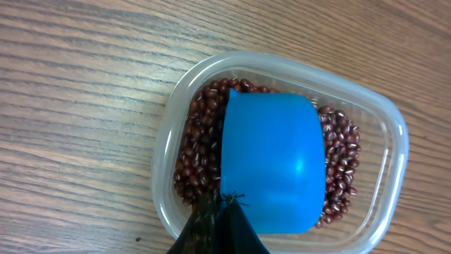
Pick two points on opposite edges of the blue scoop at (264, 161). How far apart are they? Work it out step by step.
Actual size ≈ 5.0 cm
Edges: (221, 160), (324, 163)
Size in the image = √((324 − 221)² + (163 − 160)²) = 103 px
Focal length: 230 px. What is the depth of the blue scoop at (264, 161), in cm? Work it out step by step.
Distance from the camera = focal length × actual size ÷ size in the image = 230 × 5.0 ÷ 103 = 11.2 cm
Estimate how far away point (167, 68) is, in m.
0.180
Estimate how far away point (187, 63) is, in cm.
18.3
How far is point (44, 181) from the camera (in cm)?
16.8
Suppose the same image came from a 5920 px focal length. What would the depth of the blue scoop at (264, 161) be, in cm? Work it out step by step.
Distance from the camera = focal length × actual size ÷ size in the image = 5920 × 5.0 ÷ 103 = 287.4 cm
